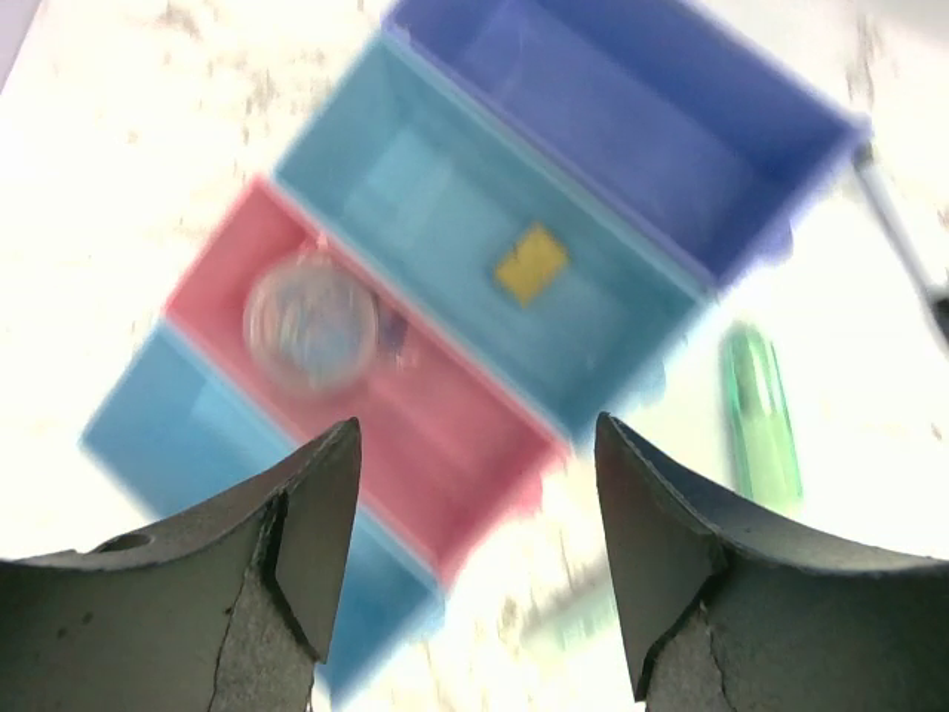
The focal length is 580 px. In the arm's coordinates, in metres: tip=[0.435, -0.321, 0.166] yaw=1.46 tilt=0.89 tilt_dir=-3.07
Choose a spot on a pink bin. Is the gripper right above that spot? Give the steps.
Pink bin: pixel (455, 456)
Spot straight below the gripper: (541, 391)
Gap right in the picture ≈ -0.044 m
Gap up in the picture ≈ -0.033 m
Picture right, in the arm's axes = (cos(yaw), sin(yaw)) = (cos(1.46), sin(1.46)) = (0.111, 0.994)
Picture up, in the arm's axes = (-sin(yaw), cos(yaw)) = (-0.994, 0.111)
Move = gap right × picture right + gap up × picture up = -0.044 × (0.111, 0.994) + (-0.033) × (-0.994, 0.111) = (0.028, -0.047) m
New position = tip + move = (0.435, -0.321) + (0.028, -0.047) = (0.463, -0.368) m
Length of the move = √(0.028² + (-0.047)²) = 0.055 m
Lined up (within 0.02 m)? 0.055 ≥ 0.02, so no
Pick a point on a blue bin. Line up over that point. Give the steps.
Blue bin: pixel (670, 119)
Spot straight below the gripper: (541, 391)
Gap right in the picture ≈ 0.062 m
Gap up in the picture ≈ 0.129 m
Picture right, in the arm's axes = (cos(yaw), sin(yaw)) = (cos(1.46), sin(1.46)) = (0.111, 0.994)
Picture up, in the arm's axes = (-sin(yaw), cos(yaw)) = (-0.994, 0.111)
Move = gap right × picture right + gap up × picture up = 0.062 × (0.111, 0.994) + 0.129 × (-0.994, 0.111) = (-0.121, 0.076) m
New position = tip + move = (0.435, -0.321) + (-0.121, 0.076) = (0.314, -0.245) m
Length of the move = √((-0.121)² + 0.076²) = 0.143 m
Lined up already (within 0.02 m)? 0.143 ≥ 0.02, so no
